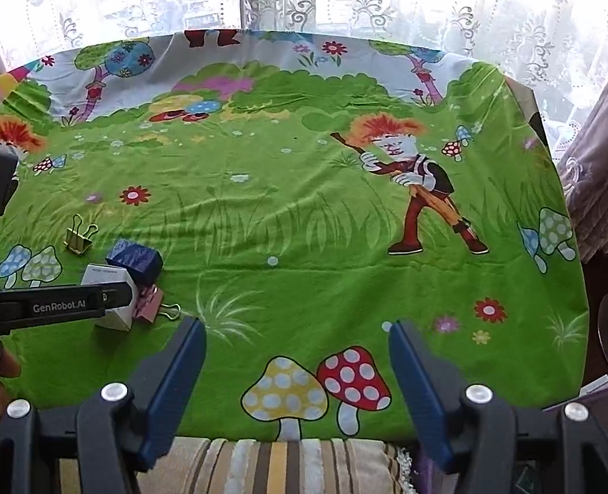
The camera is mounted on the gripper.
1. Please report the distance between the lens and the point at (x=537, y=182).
Roughly 13.7 inches from the viewpoint.
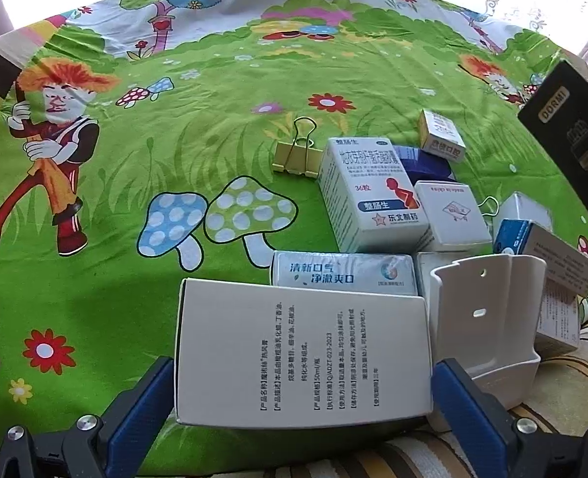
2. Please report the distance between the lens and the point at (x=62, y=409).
Roughly 4.3 inches from the viewpoint.
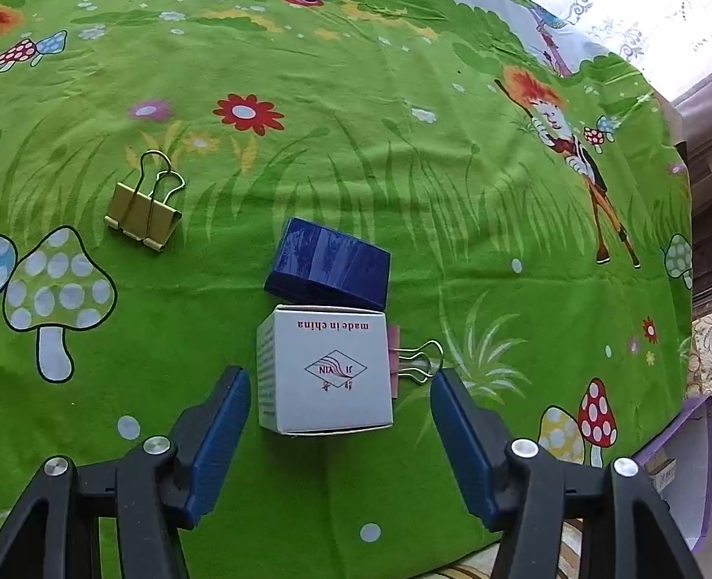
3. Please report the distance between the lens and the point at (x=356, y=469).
Roughly 6.0 inches from the viewpoint.
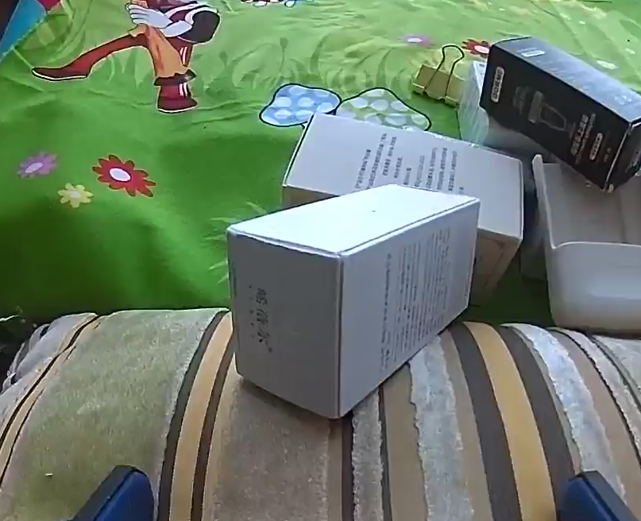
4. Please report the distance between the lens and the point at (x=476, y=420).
Roughly 4.7 inches from the viewpoint.
